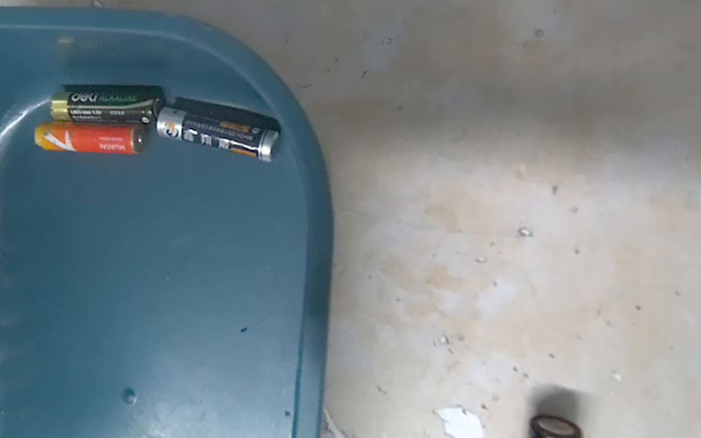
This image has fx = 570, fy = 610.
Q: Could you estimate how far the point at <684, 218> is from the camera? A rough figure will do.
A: 7in
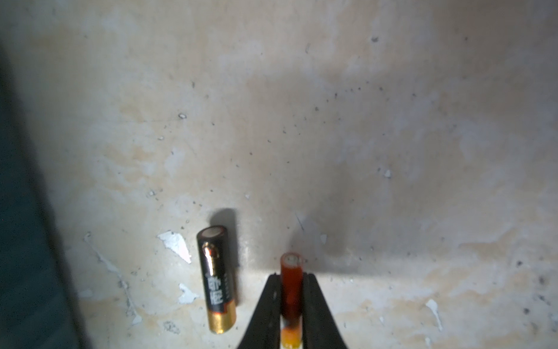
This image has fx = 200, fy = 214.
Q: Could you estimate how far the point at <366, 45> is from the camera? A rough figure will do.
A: 3in
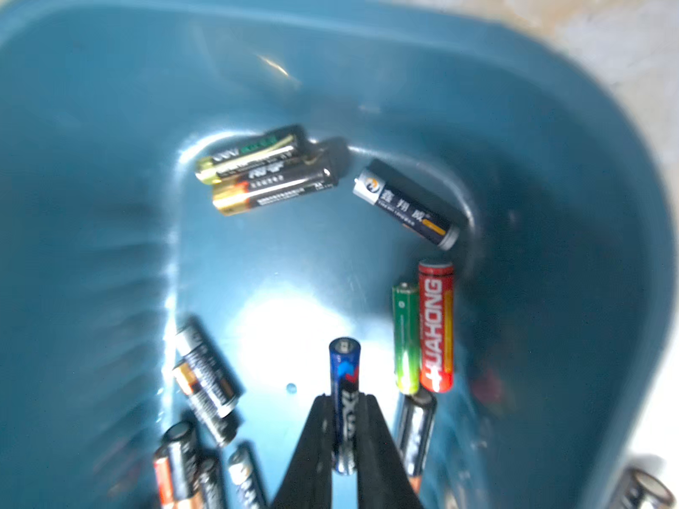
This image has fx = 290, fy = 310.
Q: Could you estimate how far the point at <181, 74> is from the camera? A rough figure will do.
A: 3in
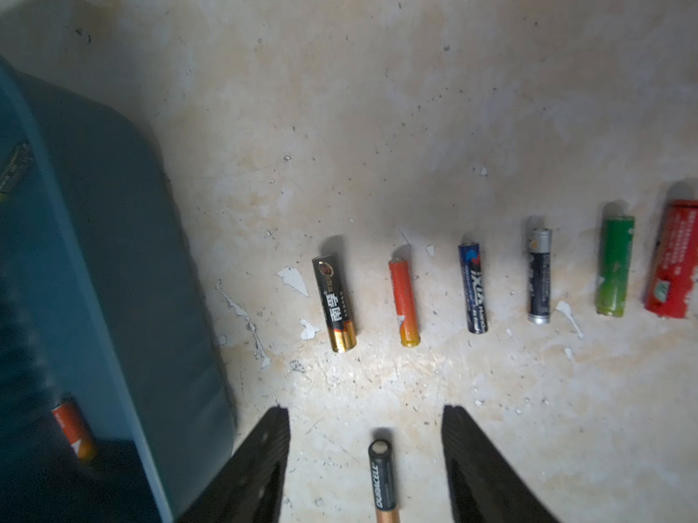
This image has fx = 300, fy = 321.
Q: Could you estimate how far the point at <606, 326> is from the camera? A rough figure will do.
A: 6in
